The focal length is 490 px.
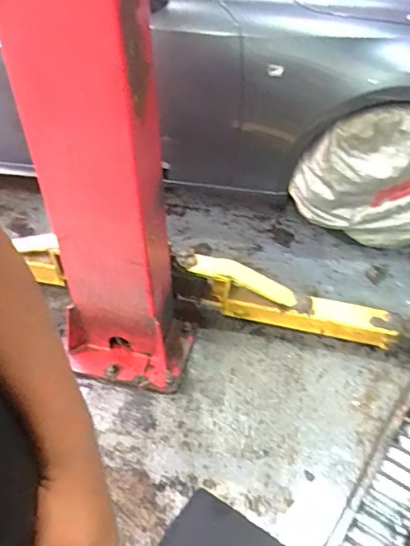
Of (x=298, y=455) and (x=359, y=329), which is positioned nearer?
(x=298, y=455)

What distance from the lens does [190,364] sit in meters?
1.66

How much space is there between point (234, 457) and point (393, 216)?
1.10 metres

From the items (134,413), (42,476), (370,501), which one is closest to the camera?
(42,476)

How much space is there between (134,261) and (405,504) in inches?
38.96

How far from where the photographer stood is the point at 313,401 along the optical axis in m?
1.55

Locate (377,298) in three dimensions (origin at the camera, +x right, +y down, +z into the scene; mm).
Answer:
(657, 99, 1875)

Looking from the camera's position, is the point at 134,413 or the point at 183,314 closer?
the point at 134,413

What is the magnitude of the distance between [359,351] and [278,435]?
0.43m

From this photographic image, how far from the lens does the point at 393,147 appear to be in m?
1.78

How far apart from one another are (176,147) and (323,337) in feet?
3.66

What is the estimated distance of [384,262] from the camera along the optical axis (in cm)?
201.3

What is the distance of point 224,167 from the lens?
7.451 ft

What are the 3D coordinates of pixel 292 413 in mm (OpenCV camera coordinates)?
(269, 432, 1519)

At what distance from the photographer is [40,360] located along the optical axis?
1.370 ft

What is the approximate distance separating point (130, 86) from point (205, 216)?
1.17 meters

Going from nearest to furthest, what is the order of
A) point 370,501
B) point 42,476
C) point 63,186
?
point 42,476, point 63,186, point 370,501

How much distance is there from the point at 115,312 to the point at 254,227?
907 millimetres

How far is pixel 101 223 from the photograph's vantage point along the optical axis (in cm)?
127.6

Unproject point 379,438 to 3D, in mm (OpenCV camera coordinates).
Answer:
(514, 489, 1462)

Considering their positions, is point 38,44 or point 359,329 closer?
point 38,44

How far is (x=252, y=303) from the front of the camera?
66.57 inches

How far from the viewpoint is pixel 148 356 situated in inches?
64.65
